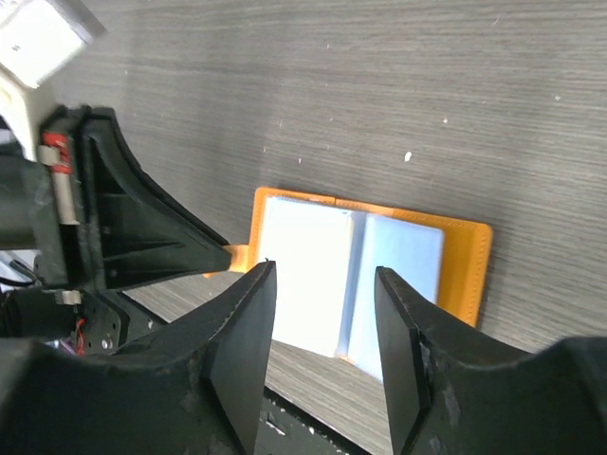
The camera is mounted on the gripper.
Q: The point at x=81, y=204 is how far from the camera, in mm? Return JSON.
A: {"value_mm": 221}
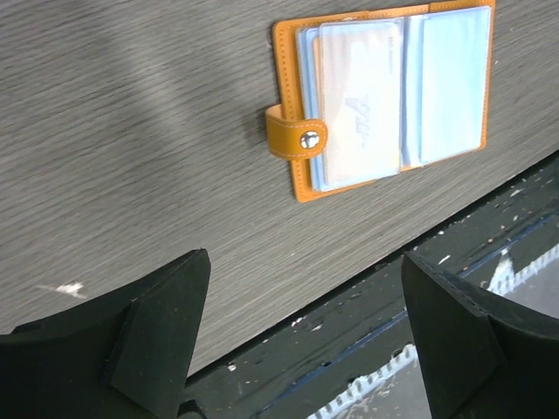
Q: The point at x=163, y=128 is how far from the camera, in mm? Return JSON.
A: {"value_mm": 196}
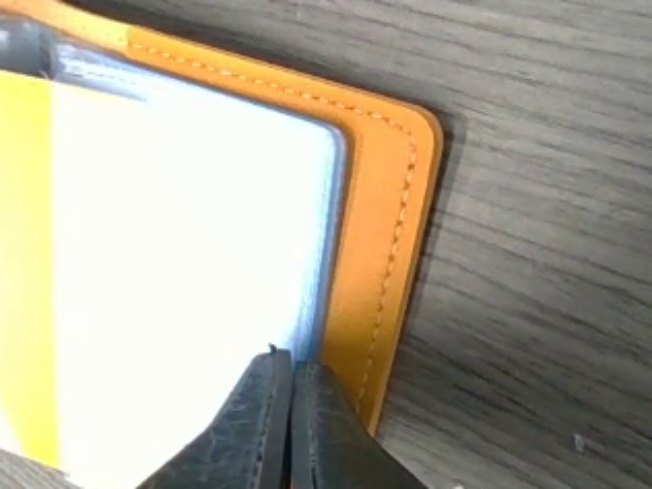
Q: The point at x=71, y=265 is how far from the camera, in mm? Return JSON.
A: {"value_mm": 165}
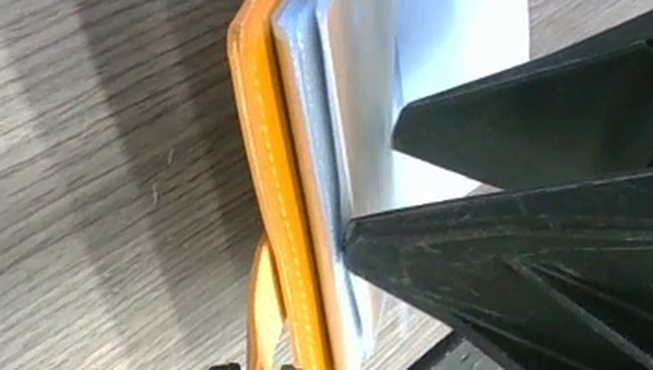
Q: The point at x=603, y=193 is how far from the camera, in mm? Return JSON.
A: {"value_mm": 148}
